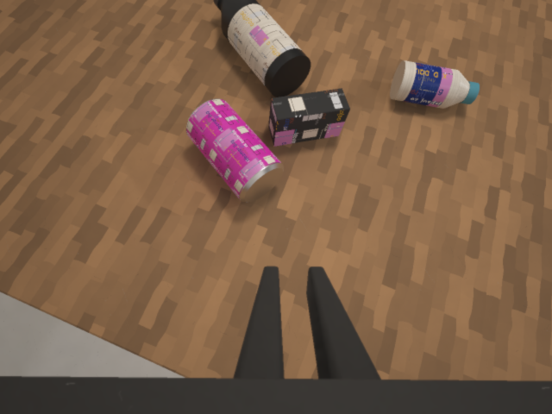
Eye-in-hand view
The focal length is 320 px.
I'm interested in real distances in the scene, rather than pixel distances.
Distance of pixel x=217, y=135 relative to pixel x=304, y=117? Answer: approximately 0.110 m
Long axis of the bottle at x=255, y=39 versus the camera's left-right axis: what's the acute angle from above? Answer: approximately 56°
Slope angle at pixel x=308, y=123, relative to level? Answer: approximately 90°
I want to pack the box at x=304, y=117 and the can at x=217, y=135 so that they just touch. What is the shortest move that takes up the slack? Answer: approximately 0.026 m
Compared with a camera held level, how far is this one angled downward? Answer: approximately 66°
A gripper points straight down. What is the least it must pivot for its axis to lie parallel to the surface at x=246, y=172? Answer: approximately 60°
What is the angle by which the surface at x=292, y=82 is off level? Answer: approximately 90°
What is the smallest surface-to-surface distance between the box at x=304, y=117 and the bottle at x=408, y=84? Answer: approximately 0.091 m
